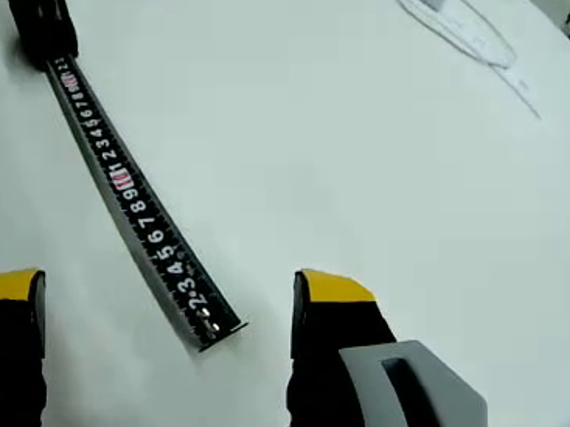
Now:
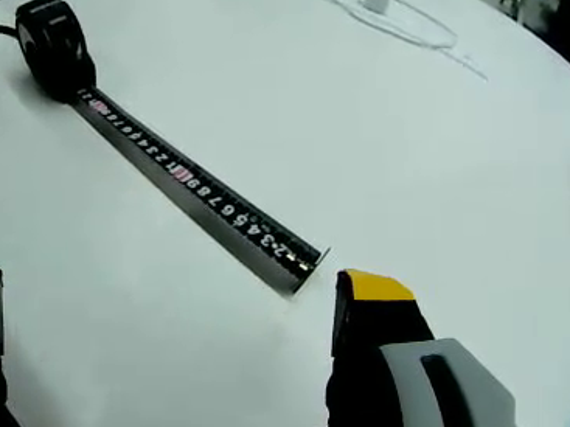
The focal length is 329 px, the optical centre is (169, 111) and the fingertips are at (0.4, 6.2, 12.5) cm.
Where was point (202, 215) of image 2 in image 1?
[128, 236]
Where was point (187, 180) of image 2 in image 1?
[124, 189]
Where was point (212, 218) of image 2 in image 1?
[135, 243]
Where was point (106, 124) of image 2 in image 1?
[68, 105]
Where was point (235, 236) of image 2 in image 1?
[152, 272]
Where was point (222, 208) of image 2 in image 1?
[150, 233]
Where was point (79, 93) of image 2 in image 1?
[56, 63]
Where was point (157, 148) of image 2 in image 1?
[109, 142]
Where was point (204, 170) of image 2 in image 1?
[146, 180]
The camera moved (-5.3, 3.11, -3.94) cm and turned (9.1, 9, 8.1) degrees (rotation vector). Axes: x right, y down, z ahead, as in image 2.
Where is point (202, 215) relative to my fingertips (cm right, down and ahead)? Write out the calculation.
Match in image 1: (128, 236)
Lens distortion: small
Corrected for the turn = (128, 236) rotated by (-9.1, -9, -8.1) degrees = (93, 314)
Parallax in x = 93 − 202 = -109 px
Pixels from centre = 93 − 169 = -76 px
Depth = (focal length × move right − pixels from centre × move ahead) ÷ parallax = (329 × (-5.3) − (-76) × (-3.94)) ÷ (-109) = (-1743.7 − 299.44) ÷ (-109) = -2043.14 ÷ (-109) = 18.7 cm
Right of the camera ≈ 2.0 cm
Down from the camera ≈ 6.1 cm
From the fingertips = (right, down, depth) − fingertips = (2.0, 6.1, 18.7) − (0.4, 6.2, 12.5) = (1.6, -0.1, 6.2) cm
Between the fingers? no
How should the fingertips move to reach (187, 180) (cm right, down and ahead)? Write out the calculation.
Match in image 1: (124, 189)
Lens distortion: small
Corrected for the turn = (124, 189) rotated by (-9.1, -9, -8.1) degrees = (82, 261)
Parallax in x = 82 − 187 = -105 px
Pixels from centre = 82 − 169 = -87 px
Depth = (focal length × move right − pixels from centre × move ahead) ÷ parallax = (329 × (-5.3) − (-87) × (-3.94)) ÷ (-105) = (-1743.7 − 342.78) ÷ (-105) = -2086.48 ÷ (-105) = 19.9 cm
Right of the camera = (x − centre x) × depth ÷ focal length = (187 − 169) × 19.9 ÷ 329 = 1.1 cm
Down from the camera = (y − centre y) × depth ÷ focal length = (180 − 111) × 19.9 ÷ 329 = 4.2 cm
From the fingertips = (right, down, depth) − fingertips = (1.1, 4.2, 19.9) − (0.4, 6.2, 12.5) = (0.7, -2.0, 7.4) cm
Between the fingers? no
